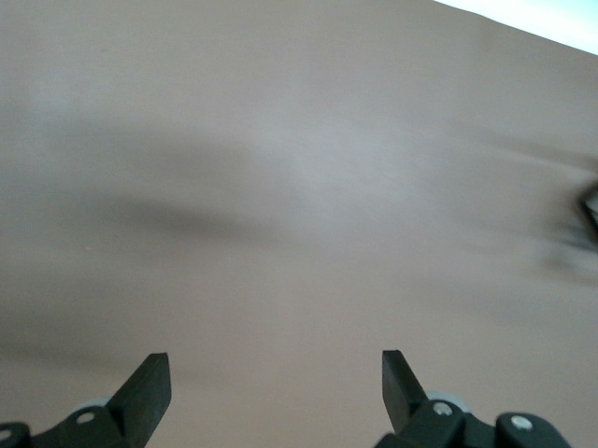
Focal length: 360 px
### Estimate, in the real 3D scene, the distance from the point at (x=195, y=371) to the point at (x=340, y=165). Use millimeters.
322

### How far does the camera sit from the point at (x=373, y=104)? Use millimeters.
426

### Depth estimate for the point at (x=340, y=165), please. Use millimeters.
436

### For this image, is the point at (x=182, y=272) less than 900 millimetres away from the camera? (yes/no)
yes

